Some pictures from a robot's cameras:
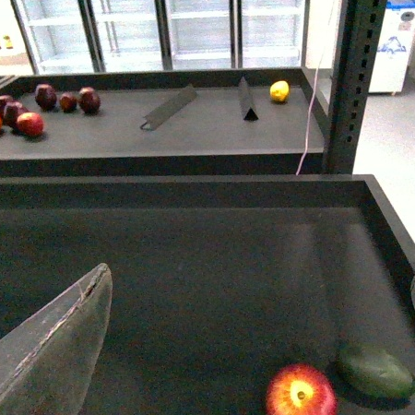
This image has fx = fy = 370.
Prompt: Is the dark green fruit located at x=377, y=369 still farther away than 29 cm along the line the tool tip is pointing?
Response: no

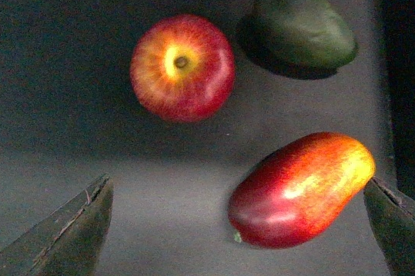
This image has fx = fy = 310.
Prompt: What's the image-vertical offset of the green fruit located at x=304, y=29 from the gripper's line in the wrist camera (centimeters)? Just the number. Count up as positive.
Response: 1.1

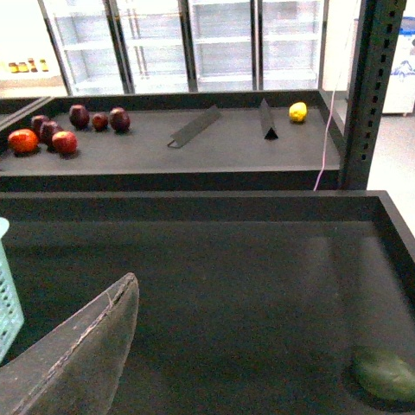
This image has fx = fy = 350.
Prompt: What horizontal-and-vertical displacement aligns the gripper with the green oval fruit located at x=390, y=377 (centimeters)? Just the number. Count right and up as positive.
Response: [17.2, -33.9]

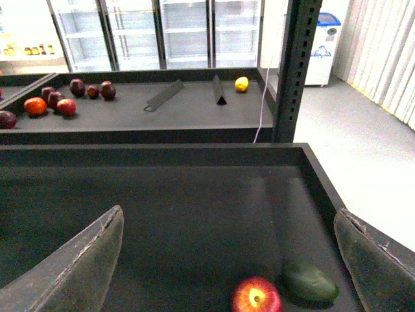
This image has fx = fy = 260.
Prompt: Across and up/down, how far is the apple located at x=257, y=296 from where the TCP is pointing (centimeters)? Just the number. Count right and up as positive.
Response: [7.1, -32.1]

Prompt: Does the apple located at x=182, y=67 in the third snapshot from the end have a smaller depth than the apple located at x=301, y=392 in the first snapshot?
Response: yes

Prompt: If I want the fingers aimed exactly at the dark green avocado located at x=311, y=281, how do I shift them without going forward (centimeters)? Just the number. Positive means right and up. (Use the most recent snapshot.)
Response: [17.1, -33.8]

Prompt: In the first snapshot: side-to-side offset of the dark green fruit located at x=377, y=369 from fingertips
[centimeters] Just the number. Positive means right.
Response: 17.1

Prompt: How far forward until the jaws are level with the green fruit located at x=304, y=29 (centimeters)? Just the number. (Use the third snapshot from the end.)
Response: 16.4

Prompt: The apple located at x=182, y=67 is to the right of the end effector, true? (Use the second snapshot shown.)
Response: no

